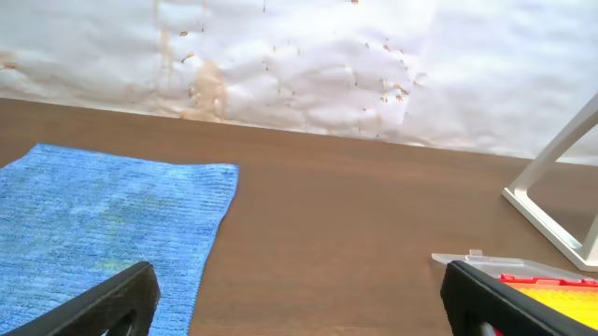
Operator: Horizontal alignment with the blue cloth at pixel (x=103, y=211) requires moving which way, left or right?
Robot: left
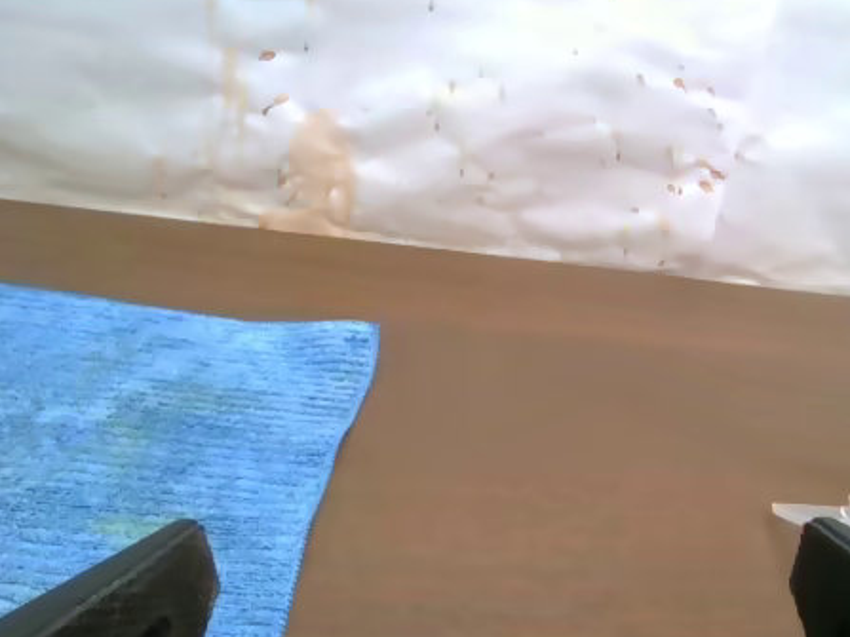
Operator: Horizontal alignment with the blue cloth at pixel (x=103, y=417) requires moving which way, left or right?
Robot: left
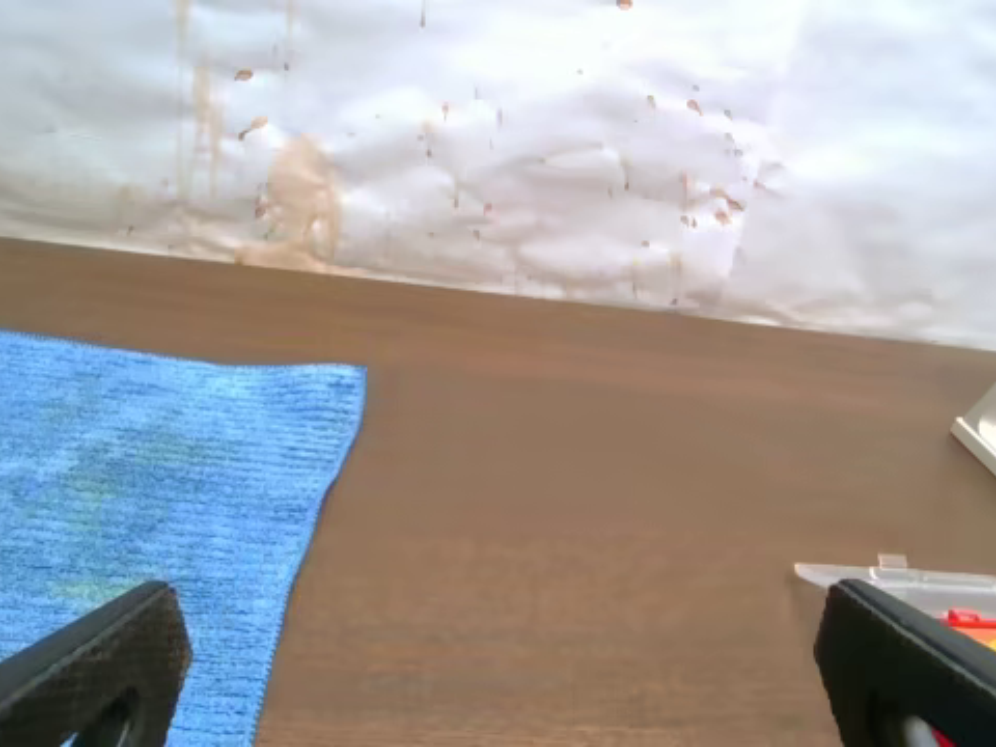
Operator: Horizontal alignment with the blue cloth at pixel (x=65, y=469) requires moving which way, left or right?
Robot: left
